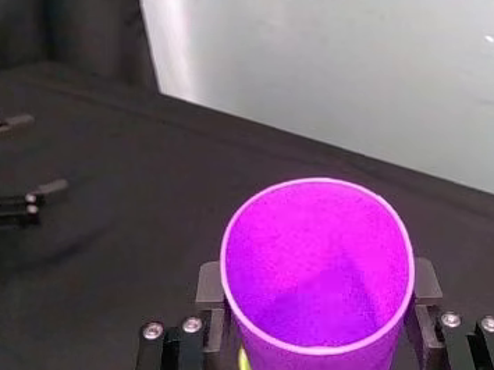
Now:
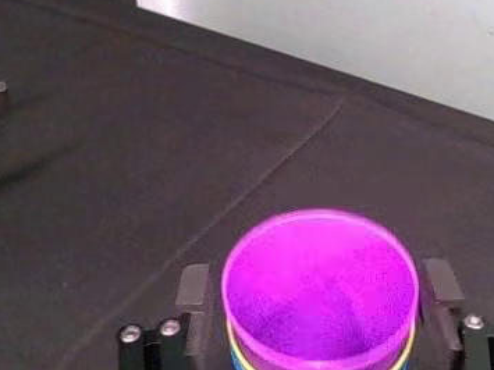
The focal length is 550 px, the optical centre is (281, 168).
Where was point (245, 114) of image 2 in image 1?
[256, 189]
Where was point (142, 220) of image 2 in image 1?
[173, 285]
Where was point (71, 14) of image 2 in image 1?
[104, 103]
